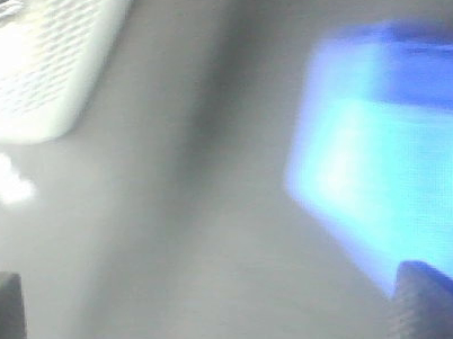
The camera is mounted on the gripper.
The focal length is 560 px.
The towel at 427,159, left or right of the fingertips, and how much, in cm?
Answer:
10.5cm to the right
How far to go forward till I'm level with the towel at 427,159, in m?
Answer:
0.137m
